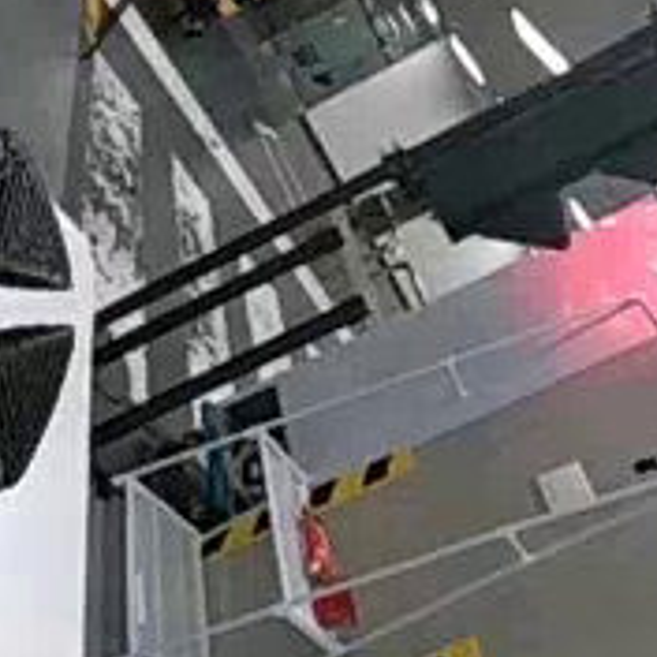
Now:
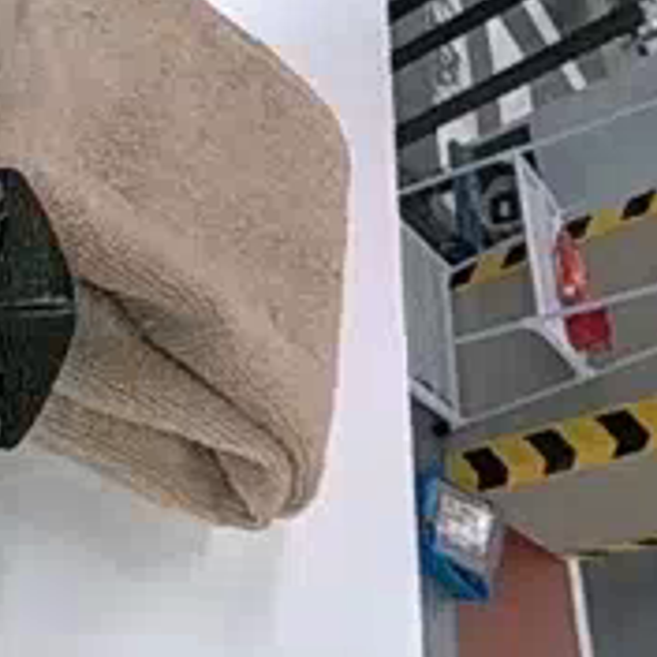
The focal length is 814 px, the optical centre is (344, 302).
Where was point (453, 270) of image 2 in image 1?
[204, 539]
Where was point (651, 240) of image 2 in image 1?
[390, 506]
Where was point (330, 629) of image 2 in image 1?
out of view
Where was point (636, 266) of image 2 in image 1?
[376, 534]
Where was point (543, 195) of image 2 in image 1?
[287, 468]
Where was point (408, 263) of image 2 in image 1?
[157, 541]
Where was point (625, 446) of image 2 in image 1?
out of view
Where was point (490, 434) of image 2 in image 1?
out of view
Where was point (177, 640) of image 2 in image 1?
out of view
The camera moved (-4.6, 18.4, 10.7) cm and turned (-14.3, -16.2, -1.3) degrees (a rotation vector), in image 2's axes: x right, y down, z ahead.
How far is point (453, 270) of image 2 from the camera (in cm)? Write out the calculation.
Match in image 1: (204, 539)
Lens distortion: small
Corrected for the turn = (204, 539) rotated by (14.3, 16.2, 1.3) degrees = (435, 327)
Disparity in y = 327 - 270 = 57 px
Pixels from centre = 327 - 302 = 25 px
Depth = (focal length * move down - pixels from centre * move ahead) / disparity = (814 * 18.4 - 25 * 10.7) / 57 = (14977.6 - 267.5) / 57 = 14710.1 / 57 = 258.1 cm
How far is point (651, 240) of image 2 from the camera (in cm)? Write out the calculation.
Match in image 1: (390, 506)
Lens distortion: small
Corrected for the turn = (390, 506) rotated by (14.3, 16.2, 1.3) degrees = (624, 307)
Disparity in y = 307 - 240 = 67 px
Pixels from centre = 307 - 302 = 5 px
Depth = (focal length * move down - pixels from centre * move ahead) / disparity = (814 * 18.4 - 5 * 10.7) / 67 = (14977.6 - 53.5) / 67 = 14924.1 / 67 = 222.7 cm
